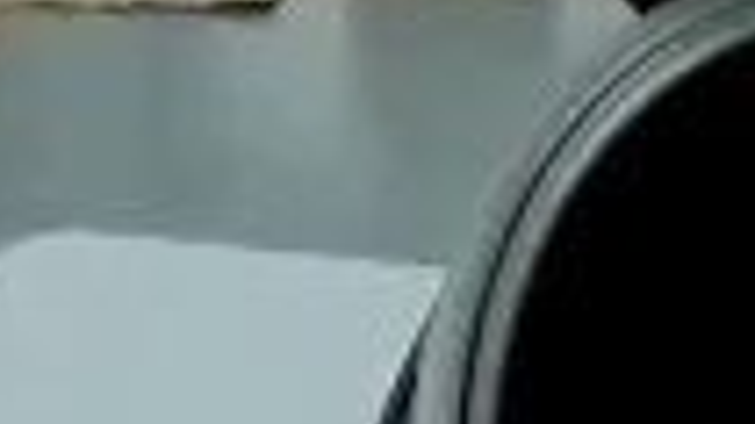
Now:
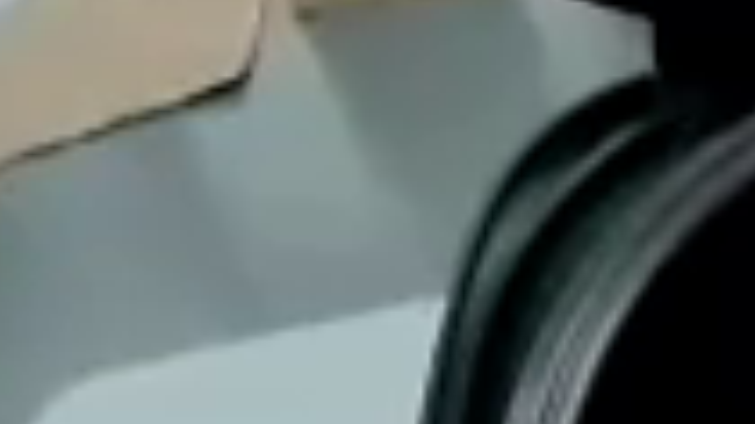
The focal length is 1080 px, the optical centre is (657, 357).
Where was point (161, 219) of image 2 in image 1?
[152, 109]
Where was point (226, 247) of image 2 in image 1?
[209, 155]
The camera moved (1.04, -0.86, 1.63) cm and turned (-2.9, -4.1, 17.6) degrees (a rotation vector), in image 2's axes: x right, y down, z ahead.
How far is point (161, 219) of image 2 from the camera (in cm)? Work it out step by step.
Match in image 1: (152, 109)
Lens distortion: too large to triangulate
Estimated depth ≈ 188.3 cm
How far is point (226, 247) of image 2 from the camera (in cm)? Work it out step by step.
Match in image 1: (209, 155)
Lens distortion: too large to triangulate
Estimated depth ≈ 179.9 cm
